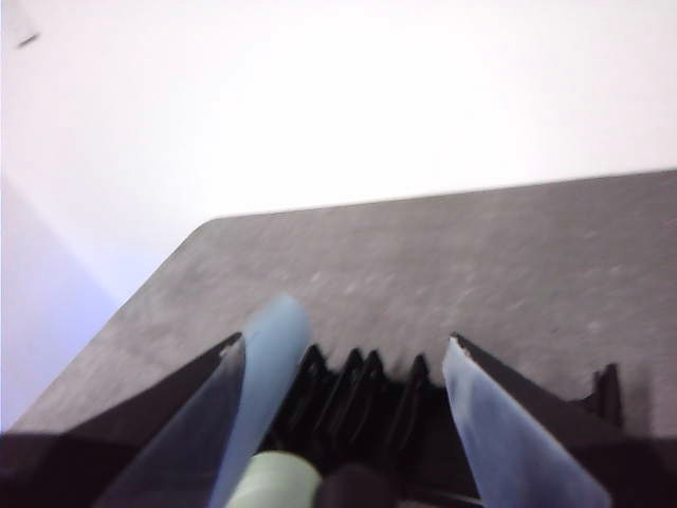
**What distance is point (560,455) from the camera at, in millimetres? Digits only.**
67

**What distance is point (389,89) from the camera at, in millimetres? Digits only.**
752

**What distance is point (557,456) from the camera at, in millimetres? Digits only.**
67

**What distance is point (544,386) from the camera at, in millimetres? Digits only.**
487

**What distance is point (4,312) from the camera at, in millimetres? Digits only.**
1302

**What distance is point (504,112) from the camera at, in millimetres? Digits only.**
704

